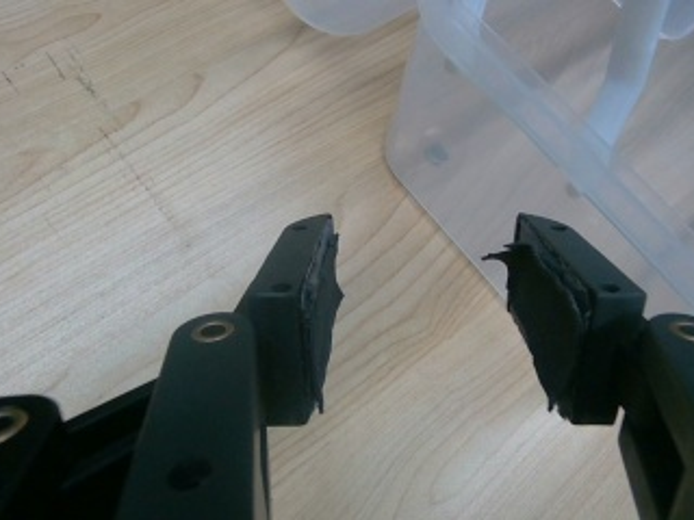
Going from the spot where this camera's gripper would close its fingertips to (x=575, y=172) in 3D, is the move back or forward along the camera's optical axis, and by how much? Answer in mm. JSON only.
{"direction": "forward", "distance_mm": 29}

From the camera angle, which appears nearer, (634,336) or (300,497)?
(634,336)

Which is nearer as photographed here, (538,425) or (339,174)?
(538,425)

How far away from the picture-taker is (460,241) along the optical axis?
0.22m

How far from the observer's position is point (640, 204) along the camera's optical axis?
126 millimetres

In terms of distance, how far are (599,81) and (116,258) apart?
0.942 ft

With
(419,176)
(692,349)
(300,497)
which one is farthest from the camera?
(419,176)

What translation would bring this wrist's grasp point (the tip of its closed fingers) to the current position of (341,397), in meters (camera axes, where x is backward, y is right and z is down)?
(-0.091, -0.017, 0.062)

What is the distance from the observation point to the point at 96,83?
9.43 inches

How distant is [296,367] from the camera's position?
8.4 cm

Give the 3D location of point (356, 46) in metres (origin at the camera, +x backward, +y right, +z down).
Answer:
(-0.266, 0.006, -0.121)

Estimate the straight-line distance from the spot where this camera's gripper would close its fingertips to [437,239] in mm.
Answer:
126

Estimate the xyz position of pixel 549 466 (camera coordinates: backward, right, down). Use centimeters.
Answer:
(-19.5, 8.8, 9.0)

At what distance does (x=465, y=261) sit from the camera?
0.23m

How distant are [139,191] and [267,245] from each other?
6.3 centimetres

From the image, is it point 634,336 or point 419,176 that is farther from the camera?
point 419,176

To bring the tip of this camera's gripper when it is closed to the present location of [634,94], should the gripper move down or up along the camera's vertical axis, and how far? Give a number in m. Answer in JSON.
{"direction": "up", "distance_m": 0.042}

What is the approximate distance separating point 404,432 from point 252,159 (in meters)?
0.14

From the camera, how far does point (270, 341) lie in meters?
0.08

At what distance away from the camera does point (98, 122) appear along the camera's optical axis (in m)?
0.23

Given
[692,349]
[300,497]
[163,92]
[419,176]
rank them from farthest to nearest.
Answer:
[163,92]
[419,176]
[300,497]
[692,349]

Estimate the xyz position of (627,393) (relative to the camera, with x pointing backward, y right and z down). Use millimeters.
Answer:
(-74, 47, 22)

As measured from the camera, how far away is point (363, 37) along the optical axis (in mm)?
270

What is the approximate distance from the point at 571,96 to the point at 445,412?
0.662 feet

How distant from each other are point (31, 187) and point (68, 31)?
0.289 ft

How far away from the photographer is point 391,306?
0.702ft

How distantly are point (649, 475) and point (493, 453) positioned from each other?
0.14 meters
